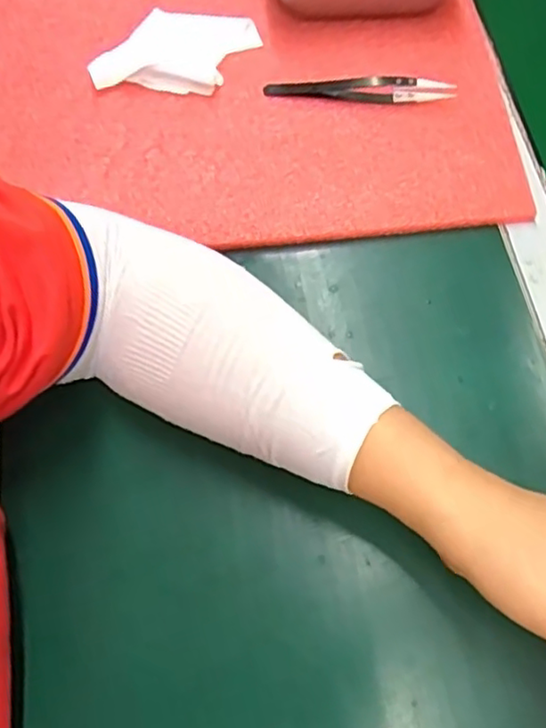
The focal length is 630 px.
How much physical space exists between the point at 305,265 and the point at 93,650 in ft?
0.761

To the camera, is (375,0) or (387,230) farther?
(375,0)

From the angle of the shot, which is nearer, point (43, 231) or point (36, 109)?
point (43, 231)

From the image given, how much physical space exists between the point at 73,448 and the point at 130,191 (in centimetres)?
16.6

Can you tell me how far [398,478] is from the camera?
0.252 metres

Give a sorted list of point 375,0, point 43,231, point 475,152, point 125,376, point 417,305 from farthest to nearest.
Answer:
point 375,0 > point 475,152 > point 417,305 > point 125,376 > point 43,231

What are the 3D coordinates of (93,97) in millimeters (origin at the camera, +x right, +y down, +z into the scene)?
(-111, -172, 446)

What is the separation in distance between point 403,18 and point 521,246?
0.660ft

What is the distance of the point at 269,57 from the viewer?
0.451m

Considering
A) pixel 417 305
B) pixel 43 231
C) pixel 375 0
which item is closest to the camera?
pixel 43 231

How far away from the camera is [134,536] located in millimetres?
321

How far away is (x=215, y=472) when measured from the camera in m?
0.321

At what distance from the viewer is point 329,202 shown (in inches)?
15.47

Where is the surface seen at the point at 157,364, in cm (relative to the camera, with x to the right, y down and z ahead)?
(-5.0, 0.1, 30.1)

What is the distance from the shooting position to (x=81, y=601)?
0.314 m

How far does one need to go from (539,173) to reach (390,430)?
24.3 centimetres

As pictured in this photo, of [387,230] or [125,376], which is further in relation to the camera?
[387,230]

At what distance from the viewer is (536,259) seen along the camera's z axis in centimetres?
37.0

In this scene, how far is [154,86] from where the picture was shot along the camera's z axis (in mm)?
443

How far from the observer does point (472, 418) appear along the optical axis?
1.072ft

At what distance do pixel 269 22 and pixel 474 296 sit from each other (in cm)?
25.1

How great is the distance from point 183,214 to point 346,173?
0.104m

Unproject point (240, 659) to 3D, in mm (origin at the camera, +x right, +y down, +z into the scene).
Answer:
(-13, 136, 289)
